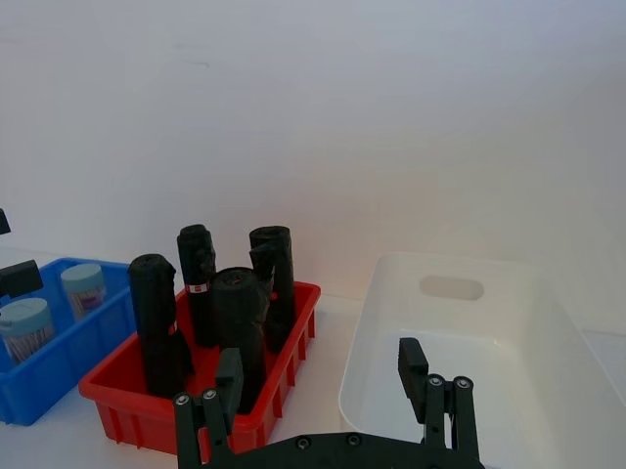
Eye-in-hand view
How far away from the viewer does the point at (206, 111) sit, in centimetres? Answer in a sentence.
The camera is 56.9 centimeters from the point at (206, 111).
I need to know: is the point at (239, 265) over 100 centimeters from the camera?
no
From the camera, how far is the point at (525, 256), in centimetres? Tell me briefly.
Somewhere near 51.9 centimeters.
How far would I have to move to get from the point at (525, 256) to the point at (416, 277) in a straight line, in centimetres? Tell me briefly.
About 15.6 centimeters, straight-line.
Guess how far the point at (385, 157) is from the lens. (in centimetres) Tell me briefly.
Roughly 52.0 centimeters.
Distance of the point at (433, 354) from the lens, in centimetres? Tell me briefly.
Roughly 48.5 centimeters from the viewpoint.
